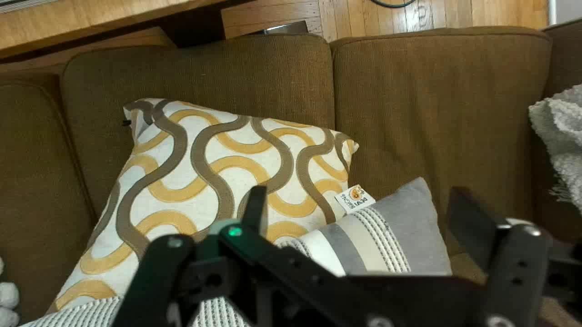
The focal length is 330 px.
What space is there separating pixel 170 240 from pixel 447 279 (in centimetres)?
8.4

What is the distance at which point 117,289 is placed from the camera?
417 millimetres

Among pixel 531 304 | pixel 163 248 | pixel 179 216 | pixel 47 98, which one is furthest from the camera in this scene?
pixel 47 98

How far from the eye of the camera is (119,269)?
42.9 centimetres

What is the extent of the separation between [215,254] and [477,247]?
0.335ft

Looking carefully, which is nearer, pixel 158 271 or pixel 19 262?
pixel 158 271

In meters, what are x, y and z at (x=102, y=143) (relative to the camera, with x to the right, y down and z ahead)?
(-0.379, -0.044, 0.667)

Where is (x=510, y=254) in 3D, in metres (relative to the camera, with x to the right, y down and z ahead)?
(0.063, 0.026, 0.096)

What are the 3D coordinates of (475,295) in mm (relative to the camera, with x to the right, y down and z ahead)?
(46, 33, 85)

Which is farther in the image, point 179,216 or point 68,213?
point 68,213

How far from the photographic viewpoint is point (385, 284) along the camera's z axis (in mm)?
92

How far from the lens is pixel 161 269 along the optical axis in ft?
0.310

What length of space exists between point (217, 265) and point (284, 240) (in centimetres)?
37.6

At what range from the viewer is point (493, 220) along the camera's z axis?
12.6 cm

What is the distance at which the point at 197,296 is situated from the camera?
11.3 cm

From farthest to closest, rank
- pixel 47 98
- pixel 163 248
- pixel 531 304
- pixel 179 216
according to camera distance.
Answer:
1. pixel 47 98
2. pixel 179 216
3. pixel 163 248
4. pixel 531 304

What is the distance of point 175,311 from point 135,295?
1.2 cm

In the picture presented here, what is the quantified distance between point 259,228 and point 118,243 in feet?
1.308

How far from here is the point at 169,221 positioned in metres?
0.463

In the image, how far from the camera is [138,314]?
0.261 ft

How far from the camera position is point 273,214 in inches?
19.53

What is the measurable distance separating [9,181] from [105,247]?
39.3 cm

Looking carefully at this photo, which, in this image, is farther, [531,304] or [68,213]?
[68,213]
